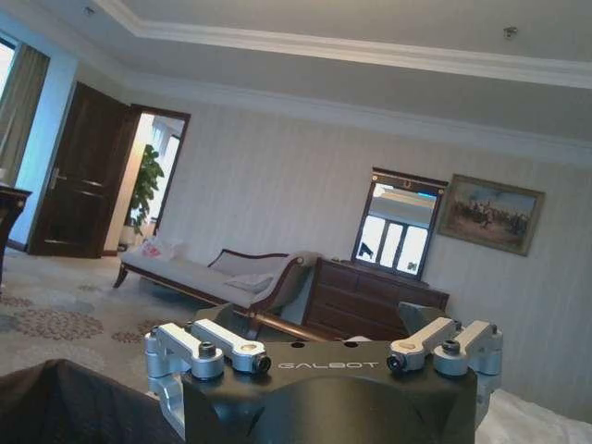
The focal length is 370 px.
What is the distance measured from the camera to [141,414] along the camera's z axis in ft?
2.220

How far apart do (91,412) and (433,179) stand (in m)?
3.502

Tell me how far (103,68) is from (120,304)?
9.539 feet

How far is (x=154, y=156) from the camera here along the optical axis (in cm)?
510.3

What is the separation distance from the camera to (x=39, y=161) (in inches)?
156.60

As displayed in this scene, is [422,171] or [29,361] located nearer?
[29,361]

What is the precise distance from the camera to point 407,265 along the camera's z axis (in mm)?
3630

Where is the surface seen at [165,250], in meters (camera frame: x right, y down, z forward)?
(-1.408, 0.248, 3.881)

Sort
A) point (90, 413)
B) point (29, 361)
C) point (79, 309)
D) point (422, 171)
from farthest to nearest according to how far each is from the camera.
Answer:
point (422, 171), point (79, 309), point (29, 361), point (90, 413)

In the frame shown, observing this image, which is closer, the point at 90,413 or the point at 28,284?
the point at 90,413

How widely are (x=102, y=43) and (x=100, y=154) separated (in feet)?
4.113

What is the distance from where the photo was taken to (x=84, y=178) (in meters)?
4.332

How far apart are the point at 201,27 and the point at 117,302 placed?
2655 mm

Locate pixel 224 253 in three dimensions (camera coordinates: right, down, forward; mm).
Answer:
(-831, 308, 4159)

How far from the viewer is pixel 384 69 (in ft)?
9.811

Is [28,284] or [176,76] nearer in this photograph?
[28,284]

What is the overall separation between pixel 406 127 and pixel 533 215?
148.0 cm

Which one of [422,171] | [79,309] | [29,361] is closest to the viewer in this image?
[29,361]

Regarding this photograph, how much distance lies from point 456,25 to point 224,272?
10.314 feet

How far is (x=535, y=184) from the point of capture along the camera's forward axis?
134.29 inches

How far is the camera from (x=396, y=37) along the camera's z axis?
107.38 inches

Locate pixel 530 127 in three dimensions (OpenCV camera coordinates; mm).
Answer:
(2121, -908, 3287)

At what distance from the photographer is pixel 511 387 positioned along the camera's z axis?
3.284 metres
